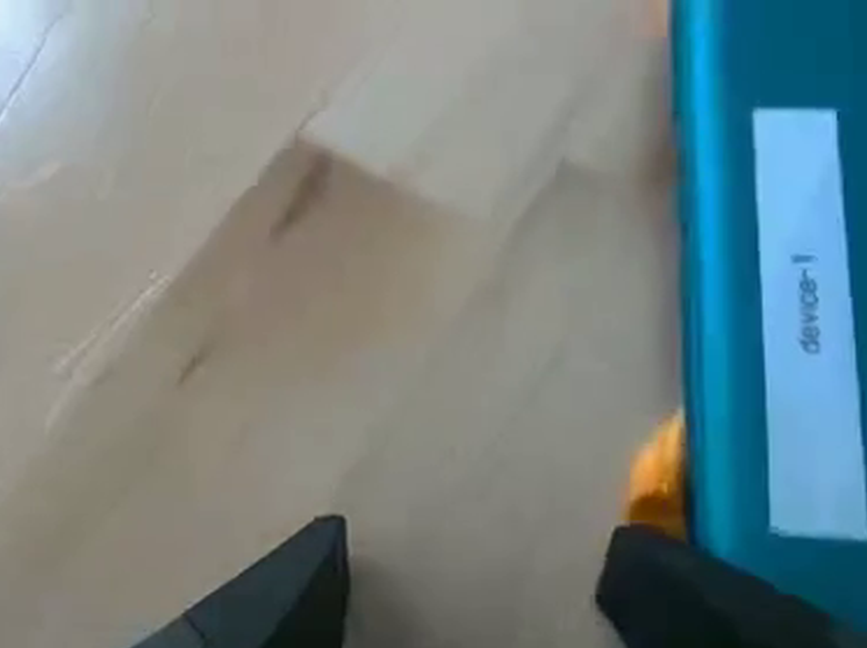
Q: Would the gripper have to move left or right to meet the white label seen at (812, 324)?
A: Right
